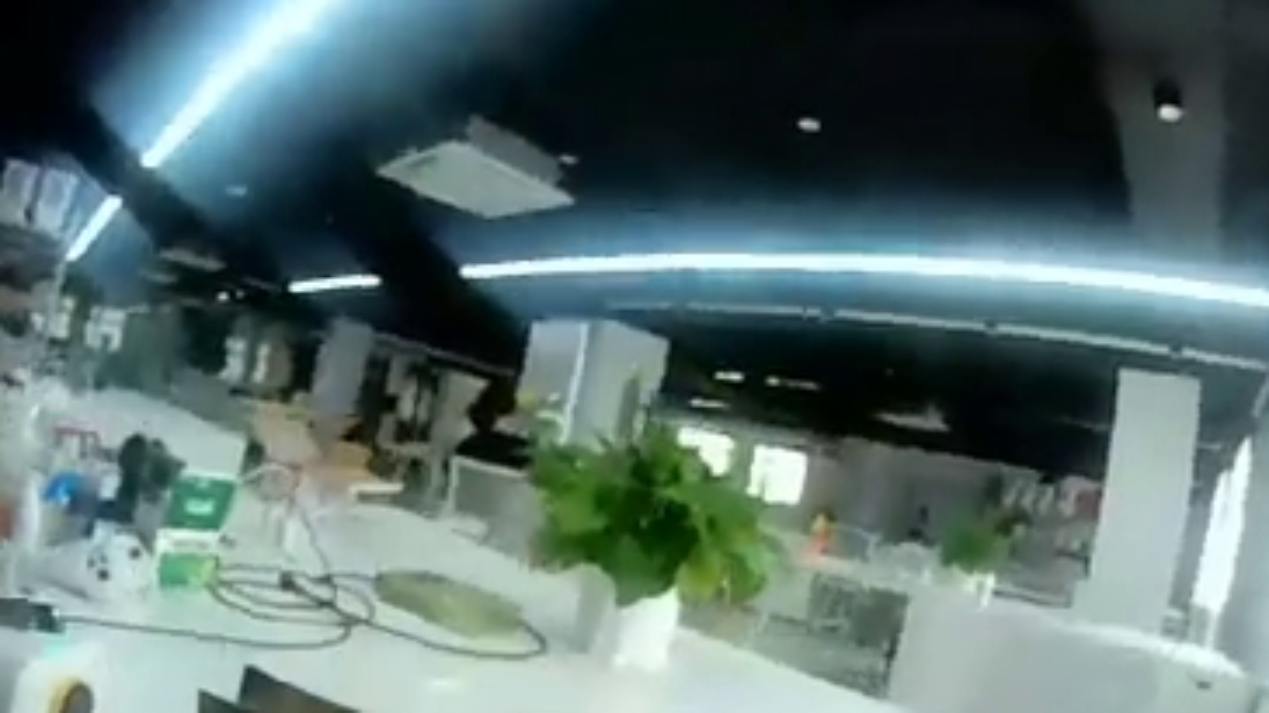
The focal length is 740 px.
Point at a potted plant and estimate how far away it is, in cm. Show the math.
Location: (641, 530)
Opposite edges: (552, 566), (761, 526)
Size in the image = sqrt((761 - 552)**2 + (566 - 526)**2) = 213 px
Actual size ~ 27.4 cm
Distance from the camera = focal length * actual size / size in the image = 740 * 27.4 / 213 = 95.2 cm
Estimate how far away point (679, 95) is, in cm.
318.9
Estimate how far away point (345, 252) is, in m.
5.35
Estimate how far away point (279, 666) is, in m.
0.67
